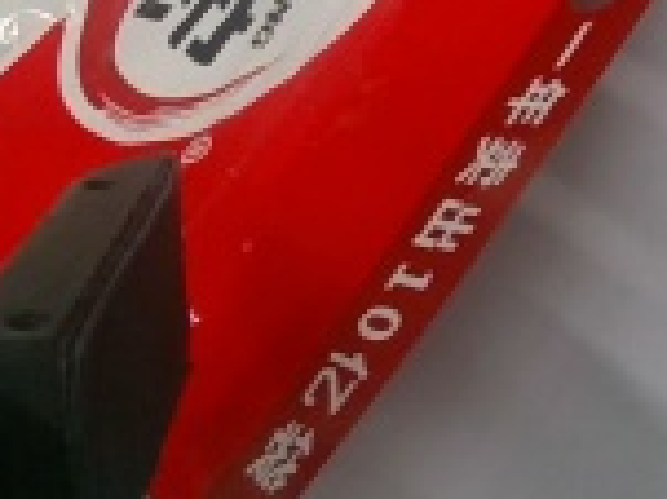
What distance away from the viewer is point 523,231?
136 mm

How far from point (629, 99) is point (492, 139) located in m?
0.039

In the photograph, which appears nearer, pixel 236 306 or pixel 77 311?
pixel 77 311

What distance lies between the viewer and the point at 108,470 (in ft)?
0.250

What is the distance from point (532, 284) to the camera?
13.2 centimetres

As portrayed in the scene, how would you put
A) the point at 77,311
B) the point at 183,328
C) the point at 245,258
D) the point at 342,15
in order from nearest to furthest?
the point at 77,311, the point at 183,328, the point at 245,258, the point at 342,15

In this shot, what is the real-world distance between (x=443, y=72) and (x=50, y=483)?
0.080m

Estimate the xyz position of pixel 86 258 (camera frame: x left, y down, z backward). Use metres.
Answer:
(0.020, 0.001, -0.079)

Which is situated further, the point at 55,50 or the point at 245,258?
the point at 55,50

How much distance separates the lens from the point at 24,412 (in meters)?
0.068

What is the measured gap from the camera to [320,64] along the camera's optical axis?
144 mm

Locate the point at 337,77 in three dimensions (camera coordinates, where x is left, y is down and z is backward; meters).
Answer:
(-0.001, -0.026, -0.141)

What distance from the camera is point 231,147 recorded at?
0.143 metres

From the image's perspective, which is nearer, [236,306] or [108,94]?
[236,306]

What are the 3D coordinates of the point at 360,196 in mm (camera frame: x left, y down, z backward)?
(-4, -7, -127)

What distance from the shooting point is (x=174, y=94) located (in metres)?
0.153

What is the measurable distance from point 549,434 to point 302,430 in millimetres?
43

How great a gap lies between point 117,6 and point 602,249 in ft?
0.302

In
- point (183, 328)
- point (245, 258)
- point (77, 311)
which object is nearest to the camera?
point (77, 311)

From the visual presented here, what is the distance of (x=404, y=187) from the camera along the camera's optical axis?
12.3cm

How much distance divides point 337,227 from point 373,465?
3.1 centimetres

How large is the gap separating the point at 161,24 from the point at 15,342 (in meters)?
0.103

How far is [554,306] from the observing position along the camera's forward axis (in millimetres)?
130
